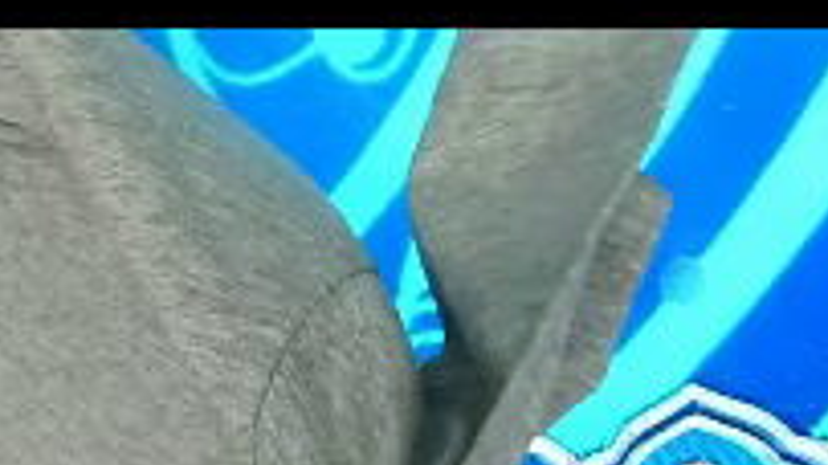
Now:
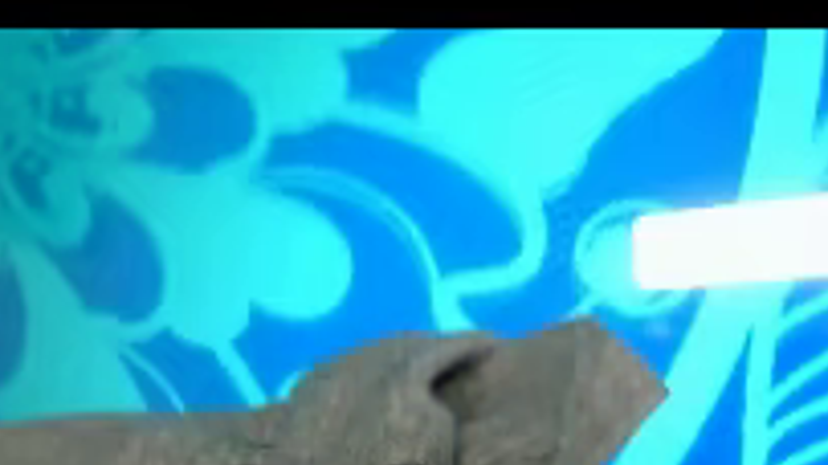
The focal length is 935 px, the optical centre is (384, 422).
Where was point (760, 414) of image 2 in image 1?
out of view
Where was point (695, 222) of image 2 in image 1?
out of view
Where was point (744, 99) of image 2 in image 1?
out of view
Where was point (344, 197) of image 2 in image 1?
out of view
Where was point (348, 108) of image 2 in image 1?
out of view
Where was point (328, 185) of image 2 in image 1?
out of view
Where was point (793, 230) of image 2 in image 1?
out of view
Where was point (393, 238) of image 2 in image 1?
out of view
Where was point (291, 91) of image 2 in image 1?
out of view
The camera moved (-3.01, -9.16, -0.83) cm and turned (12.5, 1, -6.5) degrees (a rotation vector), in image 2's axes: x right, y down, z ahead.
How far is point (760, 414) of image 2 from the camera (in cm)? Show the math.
In image 1: out of view, so can't triangulate
Estimated depth ≈ 27.0 cm
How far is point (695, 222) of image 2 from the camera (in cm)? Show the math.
In image 1: out of view, so can't triangulate
Estimated depth ≈ 27.2 cm
